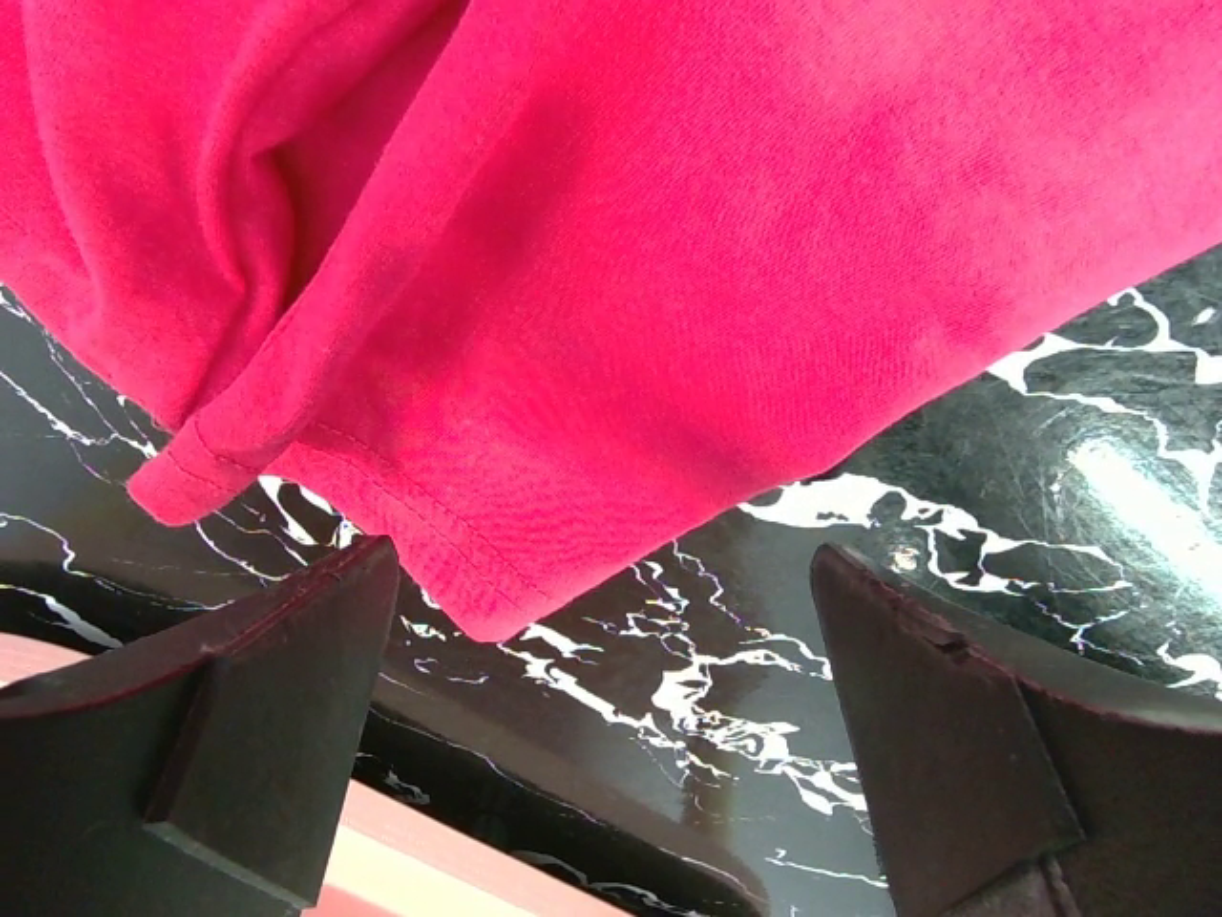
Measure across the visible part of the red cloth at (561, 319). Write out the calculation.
Real span ~ 17.3 cm
Endpoints: (42, 319), (1066, 319)
Apparent span = 1066 - 42 = 1024 px
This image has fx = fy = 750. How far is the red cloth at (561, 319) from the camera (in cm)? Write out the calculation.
Depth = focal length * real span / apparent span = 750 * 17.3 / 1024 = 12.7 cm
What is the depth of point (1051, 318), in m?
0.117
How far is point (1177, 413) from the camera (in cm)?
13.2
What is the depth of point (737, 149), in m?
0.110
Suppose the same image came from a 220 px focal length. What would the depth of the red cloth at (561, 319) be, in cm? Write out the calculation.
Depth = focal length * real span / apparent span = 220 * 17.3 / 1024 = 3.7 cm
